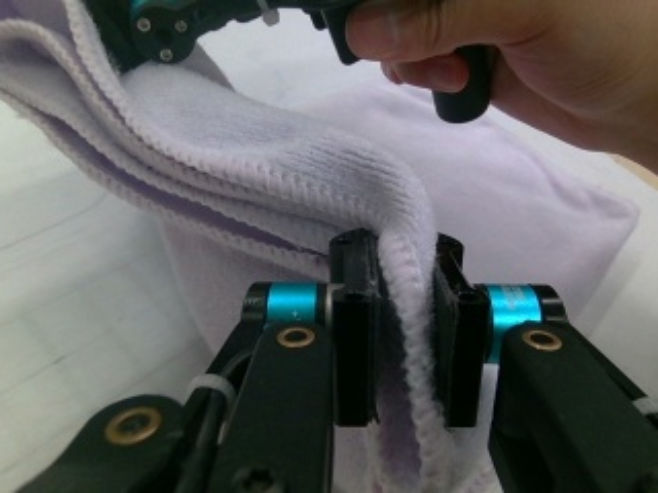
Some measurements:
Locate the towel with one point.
[397, 288]

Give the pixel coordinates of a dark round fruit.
Not in view.

